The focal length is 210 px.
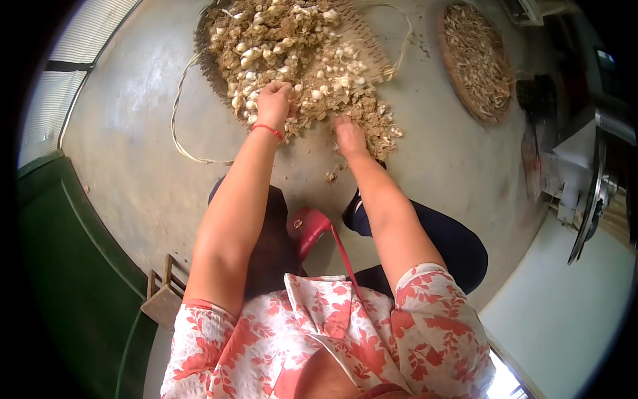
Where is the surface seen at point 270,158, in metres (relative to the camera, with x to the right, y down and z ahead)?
(-0.091, -0.060, 0.301)

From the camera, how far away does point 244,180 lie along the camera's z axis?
0.264 metres

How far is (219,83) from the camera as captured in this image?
37.1cm

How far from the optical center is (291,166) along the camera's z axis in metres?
0.570

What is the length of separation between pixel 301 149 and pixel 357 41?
1.149ft

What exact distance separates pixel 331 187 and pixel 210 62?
1.635 ft

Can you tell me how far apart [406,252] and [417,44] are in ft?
2.222

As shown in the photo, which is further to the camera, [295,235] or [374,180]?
[295,235]

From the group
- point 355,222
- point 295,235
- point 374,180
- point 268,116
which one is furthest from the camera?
point 355,222

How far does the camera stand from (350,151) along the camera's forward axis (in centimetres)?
48.4

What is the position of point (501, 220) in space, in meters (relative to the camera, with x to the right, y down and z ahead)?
(1.072, 0.142, 0.935)

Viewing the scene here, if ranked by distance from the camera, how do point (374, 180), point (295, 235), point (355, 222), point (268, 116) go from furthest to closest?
point (355, 222)
point (295, 235)
point (374, 180)
point (268, 116)

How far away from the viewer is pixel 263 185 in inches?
11.44

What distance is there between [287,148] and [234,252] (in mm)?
371

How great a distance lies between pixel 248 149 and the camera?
0.276 metres

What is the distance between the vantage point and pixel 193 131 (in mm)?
454

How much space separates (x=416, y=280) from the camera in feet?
0.701

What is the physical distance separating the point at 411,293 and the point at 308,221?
0.295 m

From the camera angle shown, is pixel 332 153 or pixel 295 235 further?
pixel 332 153

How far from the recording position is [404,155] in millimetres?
652

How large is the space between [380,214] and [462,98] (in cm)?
59.4

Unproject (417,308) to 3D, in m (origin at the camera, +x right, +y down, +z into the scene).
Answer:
(0.098, 0.123, 0.188)
